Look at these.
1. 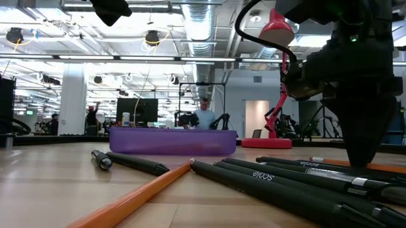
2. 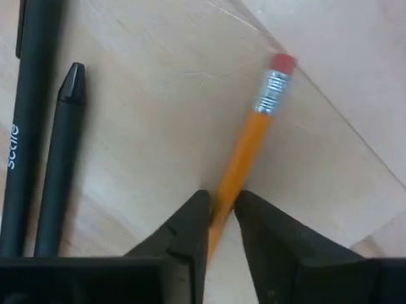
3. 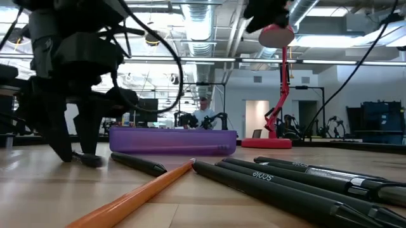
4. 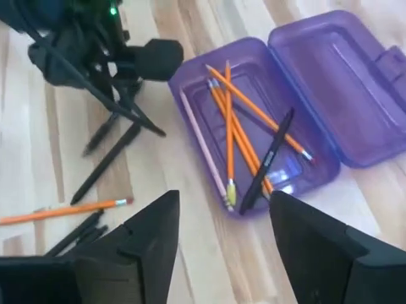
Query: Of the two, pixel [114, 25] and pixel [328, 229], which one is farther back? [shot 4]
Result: Pixel [114, 25].
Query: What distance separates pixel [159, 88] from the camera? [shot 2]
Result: 0.087 m.
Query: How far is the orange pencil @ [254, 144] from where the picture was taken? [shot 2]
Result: 0.090 m.
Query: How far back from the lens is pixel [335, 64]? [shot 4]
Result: 0.381 m.
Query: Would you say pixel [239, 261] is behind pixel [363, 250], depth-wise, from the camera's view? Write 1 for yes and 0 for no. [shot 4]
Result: 1
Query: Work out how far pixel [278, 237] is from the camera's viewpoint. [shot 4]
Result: 0.096 m.
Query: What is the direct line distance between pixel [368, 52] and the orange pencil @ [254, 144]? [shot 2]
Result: 0.044 m.
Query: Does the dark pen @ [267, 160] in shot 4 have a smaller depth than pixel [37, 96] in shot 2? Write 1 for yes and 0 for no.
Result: 0
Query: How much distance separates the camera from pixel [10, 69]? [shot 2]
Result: 0.087 m.
